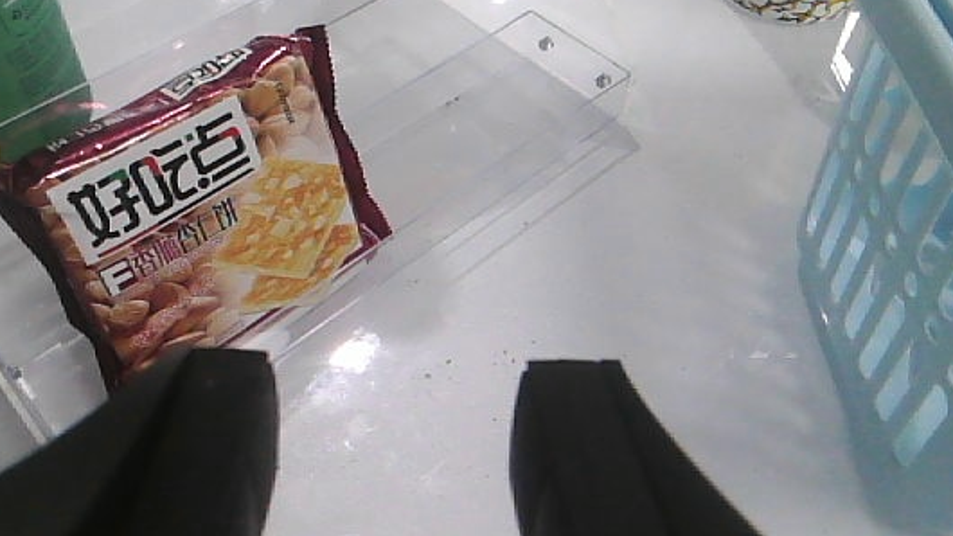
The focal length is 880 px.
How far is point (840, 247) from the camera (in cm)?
38.7
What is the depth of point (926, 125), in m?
0.268
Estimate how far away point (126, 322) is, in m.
0.351
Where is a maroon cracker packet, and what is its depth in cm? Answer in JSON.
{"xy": [205, 209], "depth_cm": 35.5}
